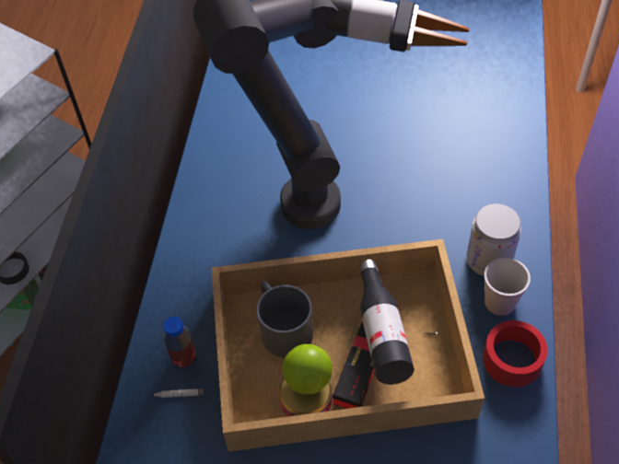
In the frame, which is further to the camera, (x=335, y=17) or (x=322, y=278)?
(x=322, y=278)

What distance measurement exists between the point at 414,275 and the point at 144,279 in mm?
573

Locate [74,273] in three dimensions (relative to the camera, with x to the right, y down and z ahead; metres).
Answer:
(-0.375, 0.067, 1.398)

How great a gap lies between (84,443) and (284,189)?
1.882ft

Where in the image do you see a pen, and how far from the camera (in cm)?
[180,393], 142.7 cm

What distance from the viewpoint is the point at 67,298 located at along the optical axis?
4.527 ft

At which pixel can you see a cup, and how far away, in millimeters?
(505,282), 1509 millimeters

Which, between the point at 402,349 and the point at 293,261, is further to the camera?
the point at 293,261

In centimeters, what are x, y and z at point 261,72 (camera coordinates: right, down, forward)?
(-7.2, -23.7, 129.6)

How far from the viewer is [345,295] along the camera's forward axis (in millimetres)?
1531

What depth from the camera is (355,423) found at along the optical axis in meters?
1.348

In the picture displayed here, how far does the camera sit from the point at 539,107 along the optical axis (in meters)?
1.780

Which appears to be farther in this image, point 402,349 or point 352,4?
point 352,4

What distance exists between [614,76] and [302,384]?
1353 millimetres

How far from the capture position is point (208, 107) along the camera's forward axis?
5.946 ft

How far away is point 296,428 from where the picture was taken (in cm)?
133.7

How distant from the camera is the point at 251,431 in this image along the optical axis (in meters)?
1.324

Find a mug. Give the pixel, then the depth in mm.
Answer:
[284,316], 1508 mm

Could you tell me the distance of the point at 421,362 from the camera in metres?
1.451

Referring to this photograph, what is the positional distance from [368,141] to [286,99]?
408 mm
